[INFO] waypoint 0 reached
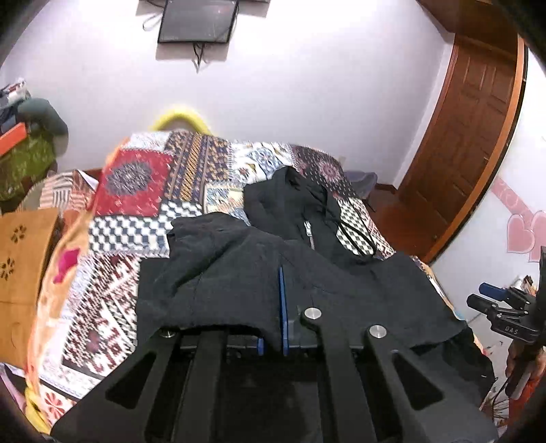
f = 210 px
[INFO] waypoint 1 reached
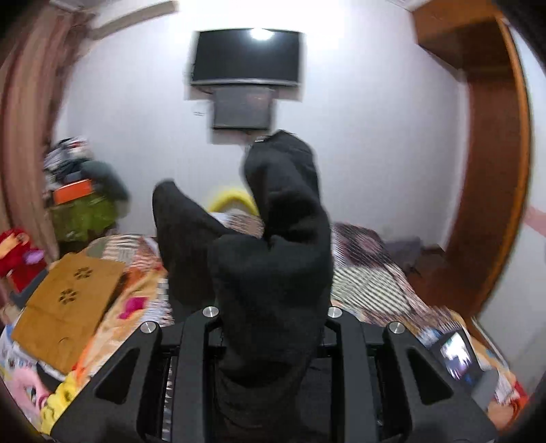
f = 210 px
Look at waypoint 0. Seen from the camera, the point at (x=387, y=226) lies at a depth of 150.3 cm.
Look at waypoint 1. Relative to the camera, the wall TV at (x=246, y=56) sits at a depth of 101.2 cm.
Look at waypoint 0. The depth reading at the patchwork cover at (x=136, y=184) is 37.5 cm.
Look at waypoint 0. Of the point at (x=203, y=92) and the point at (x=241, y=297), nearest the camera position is the point at (x=241, y=297).
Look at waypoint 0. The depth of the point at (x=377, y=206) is 169.1 cm.
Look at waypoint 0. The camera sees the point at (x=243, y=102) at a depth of 112.1 cm.
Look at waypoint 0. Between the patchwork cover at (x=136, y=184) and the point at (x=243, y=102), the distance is 98.7 cm.
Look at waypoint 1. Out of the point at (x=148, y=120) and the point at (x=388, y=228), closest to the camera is the point at (x=148, y=120).
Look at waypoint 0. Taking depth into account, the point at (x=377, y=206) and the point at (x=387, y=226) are 25.2 cm apart.
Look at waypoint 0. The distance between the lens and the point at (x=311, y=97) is 120.1 cm.
